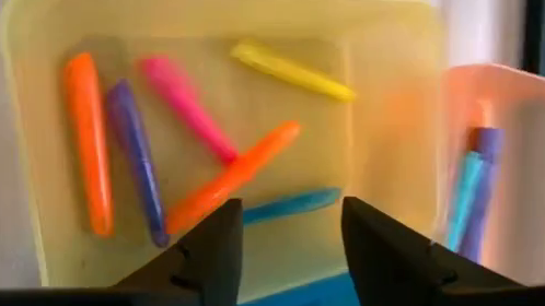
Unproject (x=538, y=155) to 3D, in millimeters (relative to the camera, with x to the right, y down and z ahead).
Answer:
(226, 2, 309)

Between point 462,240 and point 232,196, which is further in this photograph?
point 462,240

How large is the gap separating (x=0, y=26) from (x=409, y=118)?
0.748ft

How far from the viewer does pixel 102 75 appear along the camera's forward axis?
6.65 inches

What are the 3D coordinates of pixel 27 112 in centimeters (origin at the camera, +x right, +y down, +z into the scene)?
(-11.3, -1.9, 15.8)

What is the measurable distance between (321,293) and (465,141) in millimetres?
158

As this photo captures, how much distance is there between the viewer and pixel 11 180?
15.9 centimetres

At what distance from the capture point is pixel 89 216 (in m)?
0.17

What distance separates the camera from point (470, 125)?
27.7 centimetres

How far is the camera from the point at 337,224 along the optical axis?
9.03 inches

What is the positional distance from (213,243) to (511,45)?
31.2 centimetres

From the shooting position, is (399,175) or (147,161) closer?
(147,161)

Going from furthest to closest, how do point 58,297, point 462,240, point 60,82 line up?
1. point 462,240
2. point 60,82
3. point 58,297

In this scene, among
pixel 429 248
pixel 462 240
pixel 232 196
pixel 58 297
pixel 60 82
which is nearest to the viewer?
pixel 58 297

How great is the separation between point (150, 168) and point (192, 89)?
1.86 inches

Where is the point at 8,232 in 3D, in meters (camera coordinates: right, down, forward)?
(-0.125, 0.038, 0.161)

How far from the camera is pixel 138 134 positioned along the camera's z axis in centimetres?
17.1

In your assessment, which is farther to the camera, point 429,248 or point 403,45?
point 403,45

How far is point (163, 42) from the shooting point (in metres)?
0.18

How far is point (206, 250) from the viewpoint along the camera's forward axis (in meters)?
0.07

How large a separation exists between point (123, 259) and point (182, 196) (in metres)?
0.04

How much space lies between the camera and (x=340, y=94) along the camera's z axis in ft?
0.73

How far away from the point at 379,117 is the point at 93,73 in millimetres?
170
